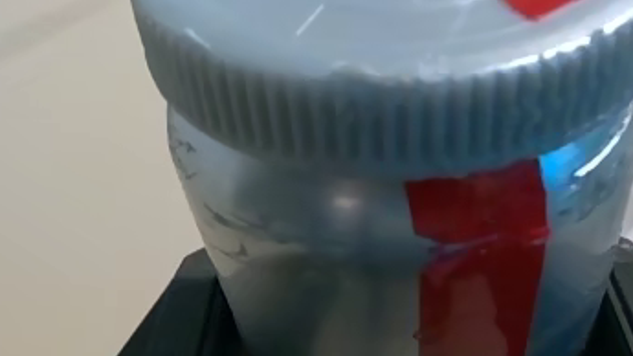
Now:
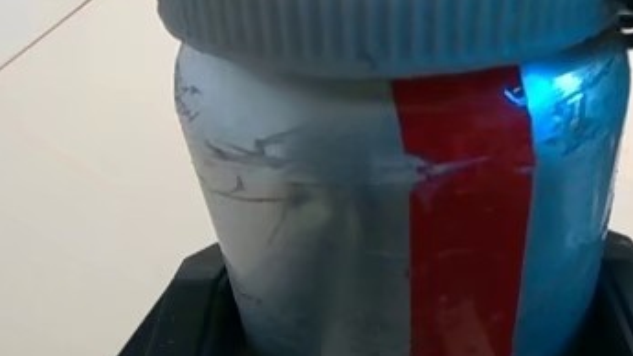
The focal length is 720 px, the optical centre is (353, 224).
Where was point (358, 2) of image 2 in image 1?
moved
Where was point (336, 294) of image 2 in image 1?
moved
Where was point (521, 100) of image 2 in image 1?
moved
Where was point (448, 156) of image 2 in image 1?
moved
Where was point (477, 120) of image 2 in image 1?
moved
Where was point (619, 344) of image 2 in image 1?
on the gripper
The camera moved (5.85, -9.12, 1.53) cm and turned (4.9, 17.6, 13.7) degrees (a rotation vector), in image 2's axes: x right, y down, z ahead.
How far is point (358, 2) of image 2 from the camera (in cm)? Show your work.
In image 1: it moved, so can't triangulate
Depth by eye ≈ 6.5 cm
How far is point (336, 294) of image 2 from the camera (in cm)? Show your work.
In image 1: it moved, so can't triangulate
Depth by eye ≈ 8.7 cm
